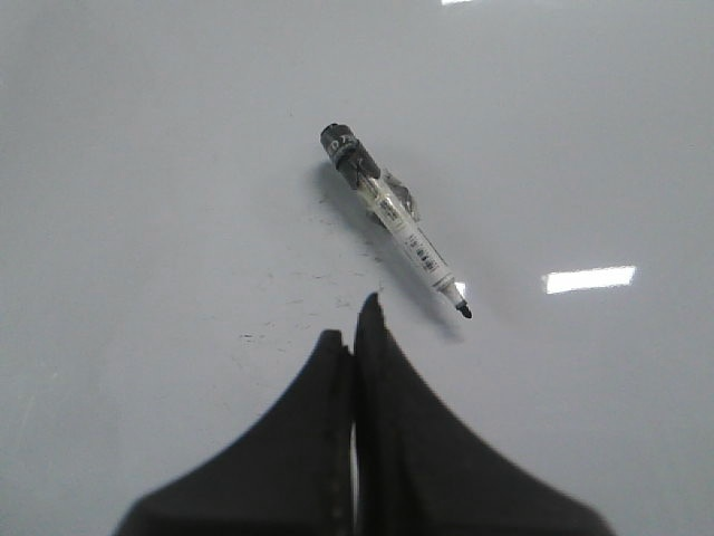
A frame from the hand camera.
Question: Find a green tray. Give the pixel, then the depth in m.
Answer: I'd need a view that shows the green tray, and this one doesn't.

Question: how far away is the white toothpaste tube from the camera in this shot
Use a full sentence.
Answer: I can't spot any white toothpaste tube.

Question: Measure how far the marker at (393, 219) and the spot at (289, 193) are from each other. Use a full sentence.
Answer: The distance from the marker at (393, 219) to the spot at (289, 193) is 0.076 m.

Question: The spot at (414, 290) from the spot at (216, 352), distance? Use a full sentence.
Answer: The vector from the spot at (414, 290) to the spot at (216, 352) has a length of 0.126 m.

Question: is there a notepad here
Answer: no

Question: Less than 0.65 m between the lens and the spot at (213, 436)?
Answer: yes

